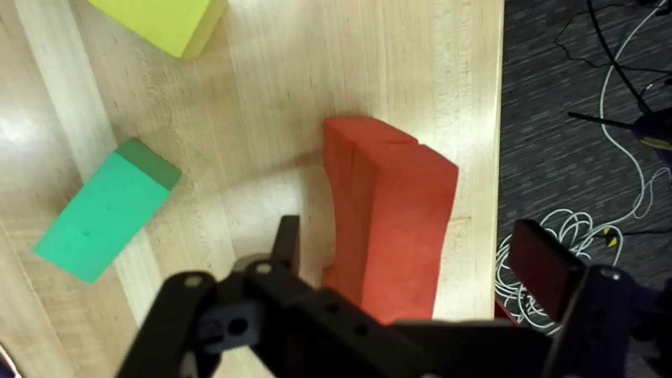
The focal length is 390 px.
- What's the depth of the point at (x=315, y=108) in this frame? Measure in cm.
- The scene depth at the point at (x=315, y=108) is 25.1 centimetres.
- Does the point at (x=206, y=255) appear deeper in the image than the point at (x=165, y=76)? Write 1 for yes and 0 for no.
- 1
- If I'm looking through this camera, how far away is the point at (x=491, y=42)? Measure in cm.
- In this image, the depth of the point at (x=491, y=42) is roughly 26.0 centimetres.
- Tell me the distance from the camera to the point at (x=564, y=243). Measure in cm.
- Seen from the camera, the point at (x=564, y=243) lies at a depth of 164.5 centimetres.
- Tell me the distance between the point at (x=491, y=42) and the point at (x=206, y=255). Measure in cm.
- distance from the point at (x=491, y=42) to the point at (x=206, y=255) is roughly 24.5 centimetres
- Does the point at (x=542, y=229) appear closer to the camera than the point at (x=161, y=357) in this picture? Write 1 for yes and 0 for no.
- 0
